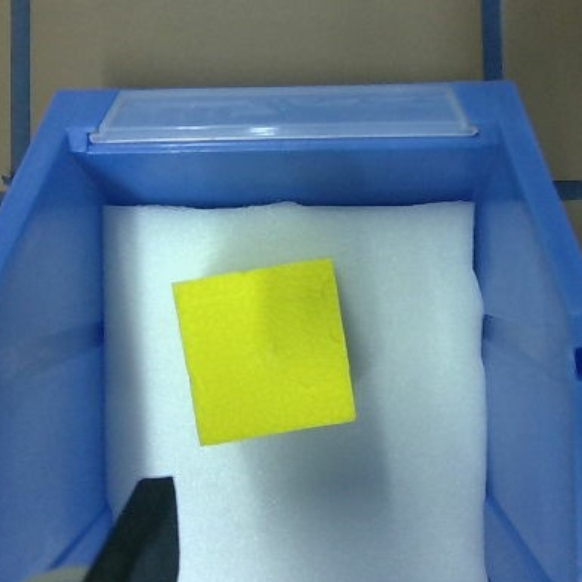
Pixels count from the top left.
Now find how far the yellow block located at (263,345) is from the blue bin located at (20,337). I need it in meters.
0.08

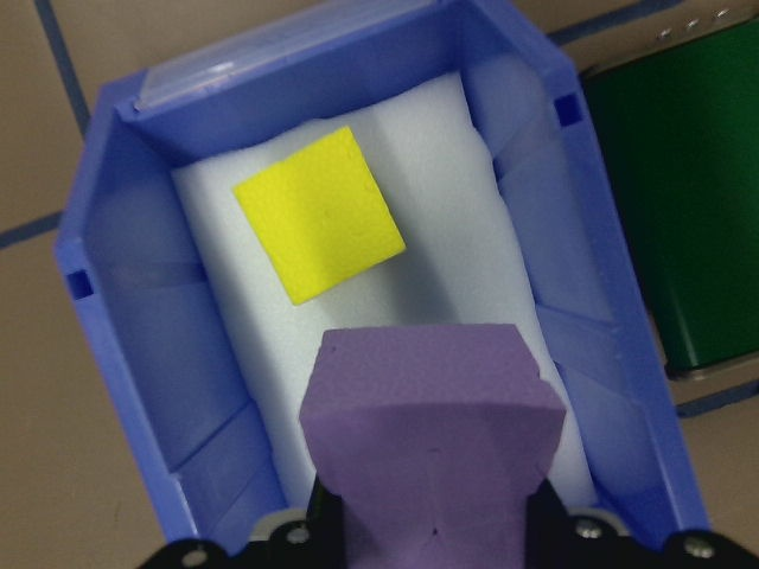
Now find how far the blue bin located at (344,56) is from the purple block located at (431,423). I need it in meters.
0.21

